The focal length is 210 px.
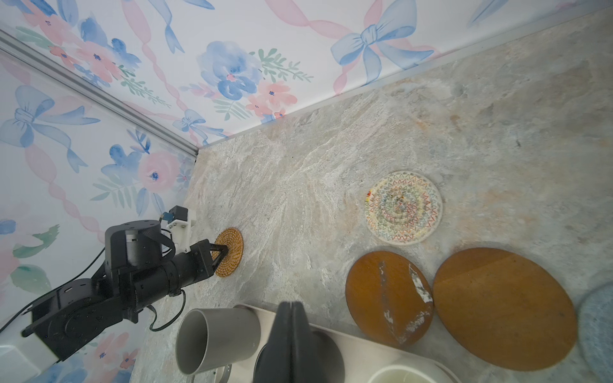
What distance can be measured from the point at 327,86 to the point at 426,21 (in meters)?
0.196

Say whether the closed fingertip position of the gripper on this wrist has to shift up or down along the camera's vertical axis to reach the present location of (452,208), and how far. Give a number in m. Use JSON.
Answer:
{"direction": "up", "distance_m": 0.030}

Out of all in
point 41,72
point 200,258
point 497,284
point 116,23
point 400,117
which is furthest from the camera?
point 41,72

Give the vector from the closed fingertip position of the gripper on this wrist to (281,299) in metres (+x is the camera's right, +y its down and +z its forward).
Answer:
(-0.015, 0.131, 0.290)

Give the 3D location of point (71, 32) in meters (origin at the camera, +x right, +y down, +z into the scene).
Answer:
(-0.470, -0.324, 0.464)

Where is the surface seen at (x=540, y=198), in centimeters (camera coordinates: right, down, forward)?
(28.2, 0.7, 24.1)

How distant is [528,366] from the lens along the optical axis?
0.204 metres

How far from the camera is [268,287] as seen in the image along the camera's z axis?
41.0cm

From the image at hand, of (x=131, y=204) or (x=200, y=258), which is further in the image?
(x=131, y=204)

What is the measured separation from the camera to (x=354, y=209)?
1.193ft

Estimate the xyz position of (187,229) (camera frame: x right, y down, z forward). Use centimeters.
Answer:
(-20.5, 7.2, 43.4)

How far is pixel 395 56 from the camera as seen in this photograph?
400mm

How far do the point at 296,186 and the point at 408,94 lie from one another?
0.258 meters

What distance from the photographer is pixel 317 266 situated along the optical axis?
367 millimetres

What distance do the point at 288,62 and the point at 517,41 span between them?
1.186ft

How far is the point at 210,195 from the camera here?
64.0cm

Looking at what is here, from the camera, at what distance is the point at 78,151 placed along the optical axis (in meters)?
0.584

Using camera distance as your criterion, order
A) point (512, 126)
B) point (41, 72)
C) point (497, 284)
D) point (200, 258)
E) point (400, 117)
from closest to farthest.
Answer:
point (497, 284), point (512, 126), point (400, 117), point (200, 258), point (41, 72)

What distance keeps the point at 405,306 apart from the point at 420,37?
0.400m

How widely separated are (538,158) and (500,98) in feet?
0.306

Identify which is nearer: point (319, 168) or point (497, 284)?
point (497, 284)

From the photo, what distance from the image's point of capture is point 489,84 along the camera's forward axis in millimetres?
308

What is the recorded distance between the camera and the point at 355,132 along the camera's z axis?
0.415 meters

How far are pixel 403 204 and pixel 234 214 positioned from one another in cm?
38.4

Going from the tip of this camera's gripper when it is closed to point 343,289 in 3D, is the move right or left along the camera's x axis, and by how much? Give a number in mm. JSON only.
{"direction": "right", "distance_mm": 83}

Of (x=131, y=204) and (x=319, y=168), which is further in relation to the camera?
(x=131, y=204)

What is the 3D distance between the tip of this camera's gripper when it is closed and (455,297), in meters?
0.254
